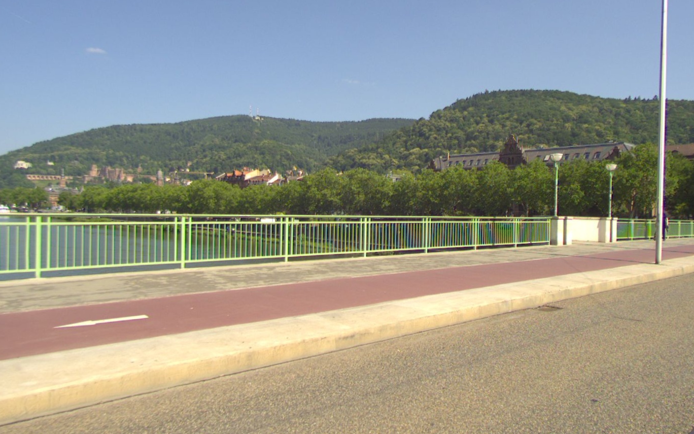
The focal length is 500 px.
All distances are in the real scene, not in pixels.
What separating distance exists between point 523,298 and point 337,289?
301cm

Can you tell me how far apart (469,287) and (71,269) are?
689cm

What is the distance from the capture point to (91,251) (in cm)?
872

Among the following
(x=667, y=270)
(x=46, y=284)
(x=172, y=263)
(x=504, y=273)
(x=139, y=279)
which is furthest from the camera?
(x=667, y=270)

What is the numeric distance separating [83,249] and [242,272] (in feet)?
9.10

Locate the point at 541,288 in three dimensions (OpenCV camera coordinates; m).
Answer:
(3.44, 1.21, 8.96)

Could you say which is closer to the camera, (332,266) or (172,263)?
(172,263)

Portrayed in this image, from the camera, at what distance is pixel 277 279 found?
8.82 m

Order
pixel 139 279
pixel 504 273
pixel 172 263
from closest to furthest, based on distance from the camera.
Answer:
pixel 139 279, pixel 172 263, pixel 504 273

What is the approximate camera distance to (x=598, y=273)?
11154 mm

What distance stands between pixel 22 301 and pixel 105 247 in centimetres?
241

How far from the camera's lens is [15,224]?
8014 mm

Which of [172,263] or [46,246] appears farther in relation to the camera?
[172,263]

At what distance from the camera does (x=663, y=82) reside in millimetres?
14113

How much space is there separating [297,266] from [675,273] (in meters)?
9.73

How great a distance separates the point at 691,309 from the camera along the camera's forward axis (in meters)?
8.18

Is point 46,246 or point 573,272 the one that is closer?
point 46,246

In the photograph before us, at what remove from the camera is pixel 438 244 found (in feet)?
49.6

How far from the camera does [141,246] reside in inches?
361

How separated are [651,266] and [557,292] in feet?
19.4

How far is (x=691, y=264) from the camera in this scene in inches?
551

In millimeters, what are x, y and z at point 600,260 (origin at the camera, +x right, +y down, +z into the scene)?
(7120, 1163, 14290)

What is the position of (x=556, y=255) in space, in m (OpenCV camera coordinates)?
(6.21, 1.10, 15.07)
